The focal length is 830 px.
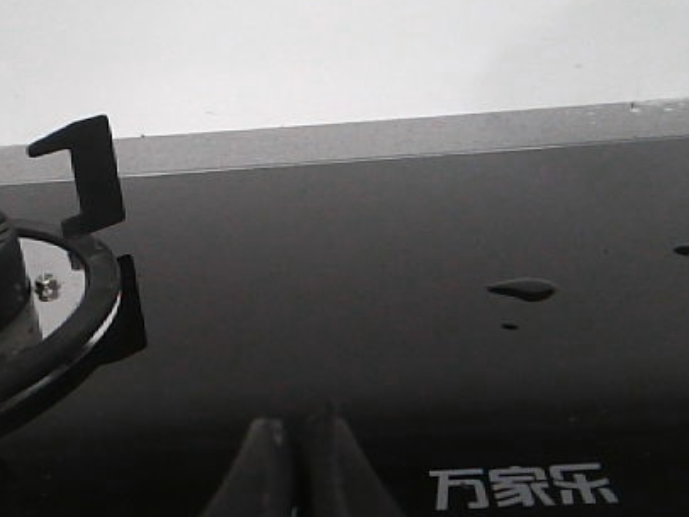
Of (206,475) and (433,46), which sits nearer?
(206,475)

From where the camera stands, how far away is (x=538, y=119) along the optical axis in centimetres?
52.9

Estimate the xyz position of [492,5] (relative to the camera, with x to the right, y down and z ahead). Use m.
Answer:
(0.093, -0.159, 0.527)

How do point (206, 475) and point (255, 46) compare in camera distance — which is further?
point (255, 46)

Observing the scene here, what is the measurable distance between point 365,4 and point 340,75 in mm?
47

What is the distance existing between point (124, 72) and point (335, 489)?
48.5 cm

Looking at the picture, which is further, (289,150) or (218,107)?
(218,107)

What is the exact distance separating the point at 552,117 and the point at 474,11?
0.083 m

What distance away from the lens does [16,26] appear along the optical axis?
511 millimetres

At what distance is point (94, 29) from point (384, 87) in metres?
0.189

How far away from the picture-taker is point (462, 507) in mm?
216

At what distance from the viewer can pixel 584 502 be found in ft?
0.709

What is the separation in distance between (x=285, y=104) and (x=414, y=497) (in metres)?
0.368

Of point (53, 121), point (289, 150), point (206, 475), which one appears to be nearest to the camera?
point (206, 475)

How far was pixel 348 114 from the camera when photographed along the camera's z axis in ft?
1.806

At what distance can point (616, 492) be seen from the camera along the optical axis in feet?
0.720

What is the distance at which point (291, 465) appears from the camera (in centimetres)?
10.2

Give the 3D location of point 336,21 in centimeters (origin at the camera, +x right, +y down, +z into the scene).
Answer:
(-0.5, -15.0, 52.4)

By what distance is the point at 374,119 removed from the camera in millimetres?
552

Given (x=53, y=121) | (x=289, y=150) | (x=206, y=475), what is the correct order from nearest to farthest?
1. (x=206, y=475)
2. (x=289, y=150)
3. (x=53, y=121)

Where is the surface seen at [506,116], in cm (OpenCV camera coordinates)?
(10.4, -9.2, 54.1)

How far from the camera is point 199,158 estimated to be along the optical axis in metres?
0.496

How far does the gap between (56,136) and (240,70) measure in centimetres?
21.5
